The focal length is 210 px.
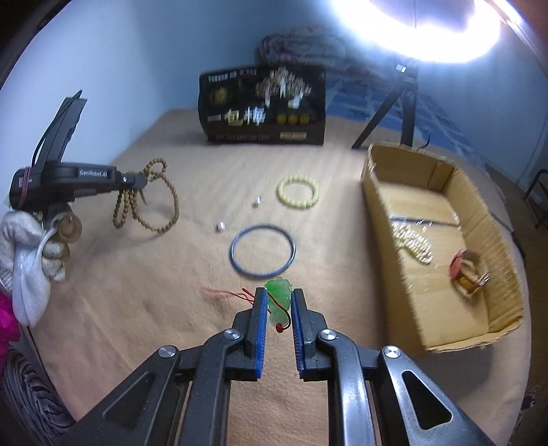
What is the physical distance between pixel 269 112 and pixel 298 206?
0.195 meters

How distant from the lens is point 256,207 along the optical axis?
0.271 metres

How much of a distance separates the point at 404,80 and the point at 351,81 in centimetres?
78.7

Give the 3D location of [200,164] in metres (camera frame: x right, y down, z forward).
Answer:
(-0.135, -0.131, 0.345)

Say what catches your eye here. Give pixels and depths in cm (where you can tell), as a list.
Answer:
- black package (264, 106): 32.2 cm
- cardboard box (373, 192): 20.9 cm
- dark bangle (263, 250)
- green jade pendant (279, 300): 12.2 cm
- yellow bead bracelet (298, 191)
- tan blanket-covered table (137, 274): 21.9 cm

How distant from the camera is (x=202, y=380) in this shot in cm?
5.0

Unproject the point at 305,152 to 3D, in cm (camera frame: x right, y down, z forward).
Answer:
(5.2, -15.1, 34.7)

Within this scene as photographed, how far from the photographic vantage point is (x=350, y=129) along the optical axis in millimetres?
406

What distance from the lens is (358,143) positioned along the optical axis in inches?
13.81

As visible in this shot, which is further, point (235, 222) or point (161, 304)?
point (235, 222)

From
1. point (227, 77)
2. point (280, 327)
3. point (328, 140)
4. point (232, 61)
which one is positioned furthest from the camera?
point (232, 61)

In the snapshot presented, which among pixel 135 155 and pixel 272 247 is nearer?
pixel 272 247

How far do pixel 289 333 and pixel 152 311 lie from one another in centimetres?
14.8

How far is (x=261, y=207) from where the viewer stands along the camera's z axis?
0.886ft

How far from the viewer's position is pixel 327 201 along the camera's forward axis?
270mm

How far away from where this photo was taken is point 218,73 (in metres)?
0.291

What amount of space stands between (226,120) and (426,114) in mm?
807

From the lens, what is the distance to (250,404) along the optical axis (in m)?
0.138
